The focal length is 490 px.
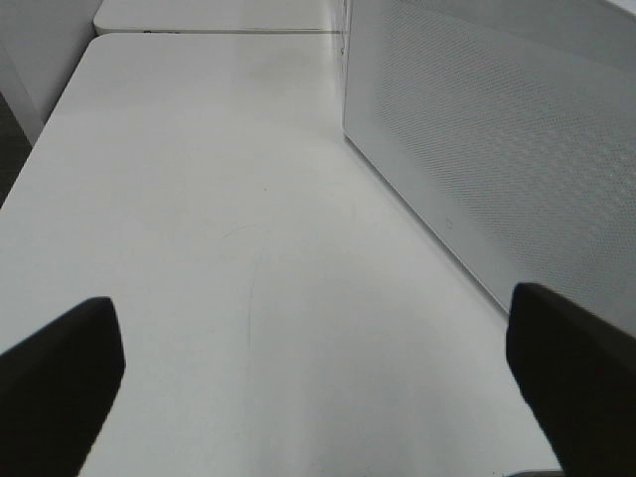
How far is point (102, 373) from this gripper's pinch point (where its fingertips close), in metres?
0.049

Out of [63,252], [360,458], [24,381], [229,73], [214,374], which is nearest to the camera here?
[24,381]

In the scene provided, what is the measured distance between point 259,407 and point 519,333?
0.285 metres

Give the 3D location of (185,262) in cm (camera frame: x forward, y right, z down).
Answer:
(45.6, -12.1, 4.3)

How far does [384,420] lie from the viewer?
35.7 centimetres

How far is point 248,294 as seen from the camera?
431 millimetres

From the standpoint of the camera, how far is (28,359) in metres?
0.089

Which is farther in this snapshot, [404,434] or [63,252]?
[63,252]

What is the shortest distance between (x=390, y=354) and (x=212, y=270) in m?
0.175

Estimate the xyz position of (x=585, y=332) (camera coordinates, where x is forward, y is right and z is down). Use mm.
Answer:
(93, 51, 22)

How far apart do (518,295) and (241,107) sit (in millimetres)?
554

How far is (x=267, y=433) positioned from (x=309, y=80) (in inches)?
18.41

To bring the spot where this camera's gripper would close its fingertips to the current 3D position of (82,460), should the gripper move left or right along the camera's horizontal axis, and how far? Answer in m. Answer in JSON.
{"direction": "left", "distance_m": 0.049}

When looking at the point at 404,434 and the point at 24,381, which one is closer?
the point at 24,381

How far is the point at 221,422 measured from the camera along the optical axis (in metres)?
0.356

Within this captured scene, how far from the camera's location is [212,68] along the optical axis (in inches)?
27.38

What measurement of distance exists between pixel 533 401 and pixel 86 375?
0.322 ft

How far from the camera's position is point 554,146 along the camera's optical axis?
0.309 meters

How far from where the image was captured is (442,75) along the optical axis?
385mm

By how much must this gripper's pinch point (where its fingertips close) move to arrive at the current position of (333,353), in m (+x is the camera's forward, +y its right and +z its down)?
(0.272, 0.014, 0.077)

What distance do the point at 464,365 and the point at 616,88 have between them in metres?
0.227

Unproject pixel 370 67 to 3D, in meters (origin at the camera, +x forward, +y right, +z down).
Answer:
(0.480, 0.053, -0.146)

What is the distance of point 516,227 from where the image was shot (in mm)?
364

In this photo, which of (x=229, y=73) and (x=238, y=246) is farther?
(x=229, y=73)

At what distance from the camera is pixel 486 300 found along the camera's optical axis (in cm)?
42.7

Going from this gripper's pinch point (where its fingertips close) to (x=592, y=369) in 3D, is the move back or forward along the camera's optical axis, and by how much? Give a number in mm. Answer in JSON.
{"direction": "back", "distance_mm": 31}

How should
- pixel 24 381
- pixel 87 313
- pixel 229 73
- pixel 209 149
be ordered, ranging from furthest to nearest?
pixel 229 73 > pixel 209 149 > pixel 87 313 > pixel 24 381
